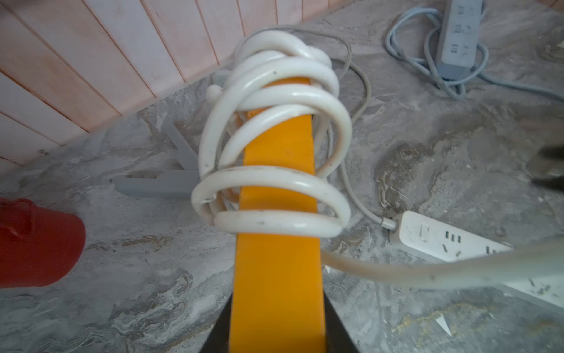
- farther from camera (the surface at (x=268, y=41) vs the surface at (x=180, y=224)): The surface at (x=180, y=224)
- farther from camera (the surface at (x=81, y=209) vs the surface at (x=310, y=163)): The surface at (x=81, y=209)
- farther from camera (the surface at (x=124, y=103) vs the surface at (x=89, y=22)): The surface at (x=124, y=103)
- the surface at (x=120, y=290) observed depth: 24.4 cm
